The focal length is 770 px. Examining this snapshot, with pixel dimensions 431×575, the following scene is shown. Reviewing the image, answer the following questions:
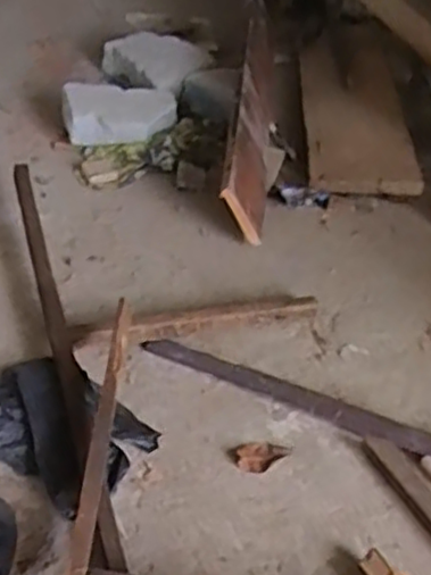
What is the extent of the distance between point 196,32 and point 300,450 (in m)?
1.21

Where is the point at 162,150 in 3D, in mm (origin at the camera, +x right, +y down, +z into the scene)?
(-95, -239, 1347)

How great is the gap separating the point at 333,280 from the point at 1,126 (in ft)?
2.21

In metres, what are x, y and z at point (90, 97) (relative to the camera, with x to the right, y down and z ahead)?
(-0.225, -0.341, 1.370)

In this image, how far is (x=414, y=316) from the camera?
117.1 centimetres

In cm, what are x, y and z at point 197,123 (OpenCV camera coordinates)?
(-3.5, -29.9, 141.5)

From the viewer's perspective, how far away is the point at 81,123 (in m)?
1.35

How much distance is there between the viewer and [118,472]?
89.3cm

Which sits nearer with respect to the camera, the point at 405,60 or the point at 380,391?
the point at 380,391

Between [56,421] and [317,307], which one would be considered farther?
[317,307]

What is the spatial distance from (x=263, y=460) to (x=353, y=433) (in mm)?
122

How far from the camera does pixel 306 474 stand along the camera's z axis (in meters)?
0.93

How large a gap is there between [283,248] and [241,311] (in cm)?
19.3

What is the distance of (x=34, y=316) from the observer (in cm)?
105.0

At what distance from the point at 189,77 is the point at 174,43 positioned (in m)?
0.15

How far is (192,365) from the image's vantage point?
1.04 m

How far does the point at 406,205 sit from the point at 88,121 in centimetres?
57.2

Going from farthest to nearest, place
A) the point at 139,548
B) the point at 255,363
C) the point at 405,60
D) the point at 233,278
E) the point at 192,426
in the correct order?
the point at 405,60, the point at 233,278, the point at 255,363, the point at 192,426, the point at 139,548

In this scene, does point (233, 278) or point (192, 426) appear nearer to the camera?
point (192, 426)

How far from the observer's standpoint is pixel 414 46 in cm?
174.2

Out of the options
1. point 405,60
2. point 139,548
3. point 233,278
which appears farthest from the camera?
point 405,60

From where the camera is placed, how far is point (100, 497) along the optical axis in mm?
815

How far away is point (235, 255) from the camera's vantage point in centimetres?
121.7
